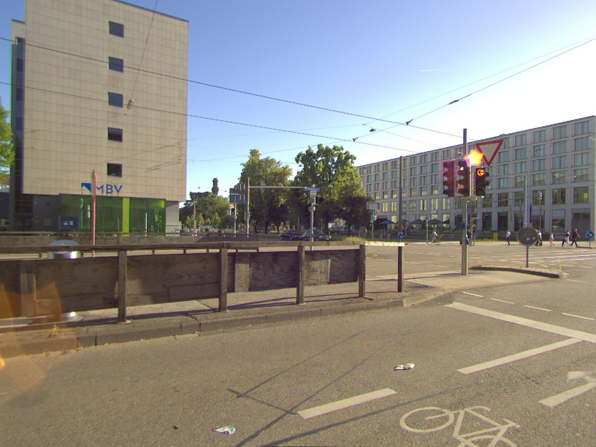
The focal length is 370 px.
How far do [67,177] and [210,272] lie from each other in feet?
114

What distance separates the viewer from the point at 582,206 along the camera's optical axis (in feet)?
233

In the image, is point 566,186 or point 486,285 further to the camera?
point 566,186

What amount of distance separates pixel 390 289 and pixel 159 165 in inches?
1371

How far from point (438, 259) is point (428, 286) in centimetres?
893

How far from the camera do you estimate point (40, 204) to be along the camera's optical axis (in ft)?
108

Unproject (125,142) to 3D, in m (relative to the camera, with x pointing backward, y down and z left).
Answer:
(-36.27, -7.66, 17.06)

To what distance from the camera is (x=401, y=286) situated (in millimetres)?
8444

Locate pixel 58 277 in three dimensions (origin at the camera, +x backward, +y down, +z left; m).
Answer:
(-4.70, 0.67, 3.08)

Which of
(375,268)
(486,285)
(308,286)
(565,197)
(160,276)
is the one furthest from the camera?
(565,197)

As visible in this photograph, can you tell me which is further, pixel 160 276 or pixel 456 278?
pixel 456 278

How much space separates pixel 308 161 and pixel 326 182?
21.7ft

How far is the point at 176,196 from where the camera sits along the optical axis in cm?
3872

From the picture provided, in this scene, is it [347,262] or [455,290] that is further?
[455,290]

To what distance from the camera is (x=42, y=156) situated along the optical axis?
3287cm

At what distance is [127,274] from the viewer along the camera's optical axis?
5135mm

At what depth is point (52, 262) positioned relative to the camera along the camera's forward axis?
4677 millimetres

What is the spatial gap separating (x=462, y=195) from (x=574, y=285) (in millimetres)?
3631

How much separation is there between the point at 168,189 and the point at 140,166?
3407 millimetres

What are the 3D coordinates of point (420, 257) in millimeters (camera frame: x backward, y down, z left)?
(-17809, 1573, -5969)

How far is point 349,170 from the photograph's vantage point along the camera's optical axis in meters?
59.0

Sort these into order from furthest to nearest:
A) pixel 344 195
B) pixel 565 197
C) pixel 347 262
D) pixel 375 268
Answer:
pixel 565 197 > pixel 344 195 > pixel 375 268 > pixel 347 262

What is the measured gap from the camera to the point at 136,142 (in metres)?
36.8
